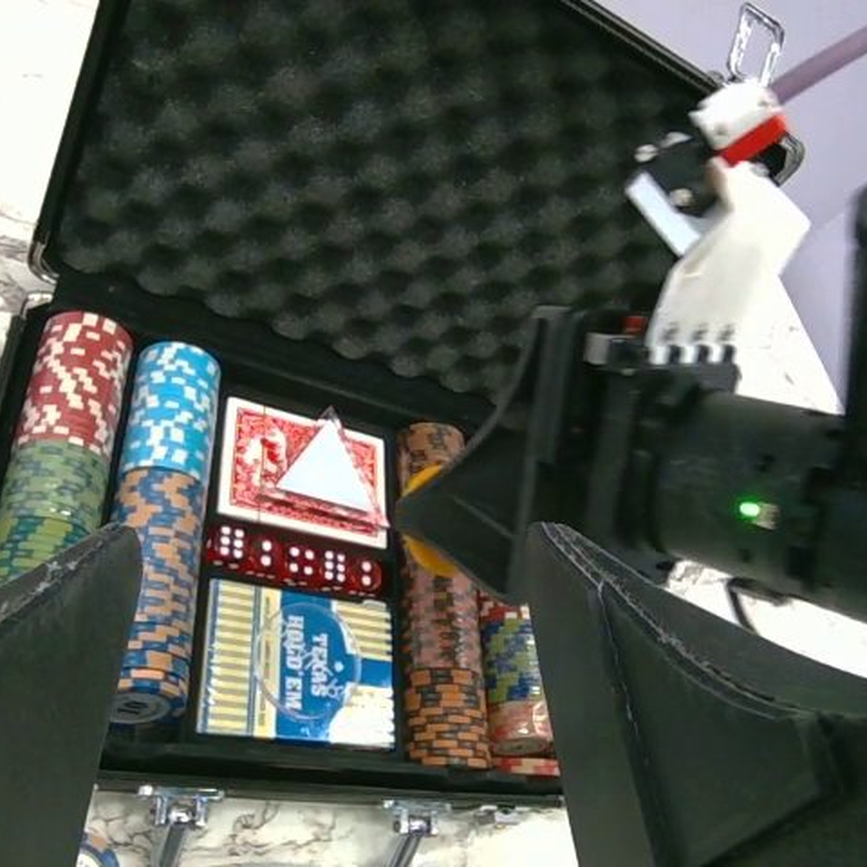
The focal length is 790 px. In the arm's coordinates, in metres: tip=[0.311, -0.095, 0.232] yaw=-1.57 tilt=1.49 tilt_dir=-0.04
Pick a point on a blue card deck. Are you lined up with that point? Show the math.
Blue card deck: pixel (297, 660)
Where the gripper would land, going straight down: (82, 768)
Error right in the image ≈ 0.076 m
Error up in the image ≈ 0.047 m
Image right, in the arm's axes = (cos(yaw), sin(yaw)) = (cos(-1.57), sin(-1.57)) = (0.001, -1.000)
Image up, in the arm's axes = (-sin(yaw), cos(yaw)) = (1.000, 0.001)
Move = error right · image right + error up · image up = 0.076 · (0.001, -1.000) + 0.047 · (1.000, 0.001) = (0.047, -0.076) m
New position = tip + move = (0.311, -0.095) + (0.047, -0.076) = (0.358, -0.171) m
Distance to move = √(0.047² + (-0.076)²) = 0.089 m
Lined up (within 0.02 m)? 0.089 ≥ 0.02, so no
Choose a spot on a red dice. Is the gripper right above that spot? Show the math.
Red dice: pixel (297, 557)
Where the gripper would land, going straight down: (82, 768)
Error right in the image ≈ 0.073 m
Error up in the image ≈ 0.096 m
Image right, in the arm's axes = (cos(yaw), sin(yaw)) = (cos(-1.57), sin(-1.57)) = (0.001, -1.000)
Image up, in the arm's axes = (-sin(yaw), cos(yaw)) = (1.000, 0.001)
Move = error right · image right + error up · image up = 0.073 · (0.001, -1.000) + 0.096 · (1.000, 0.001) = (0.096, -0.073) m
New position = tip + move = (0.311, -0.095) + (0.096, -0.073) = (0.407, -0.168) m
Distance to move = √(0.096² + (-0.073)²) = 0.121 m
Lined up (within 0.02 m)? 0.121 ≥ 0.02, so no
